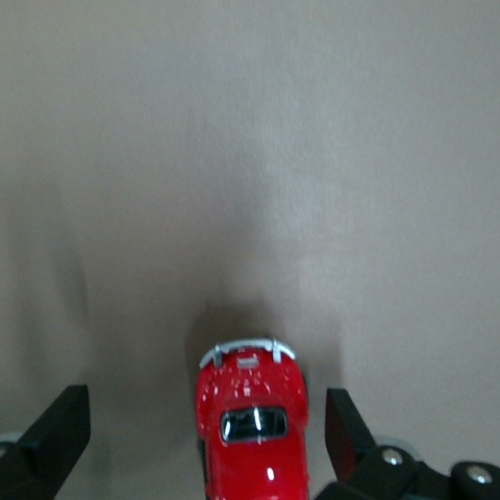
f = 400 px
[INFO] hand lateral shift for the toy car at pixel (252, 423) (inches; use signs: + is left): -0.6
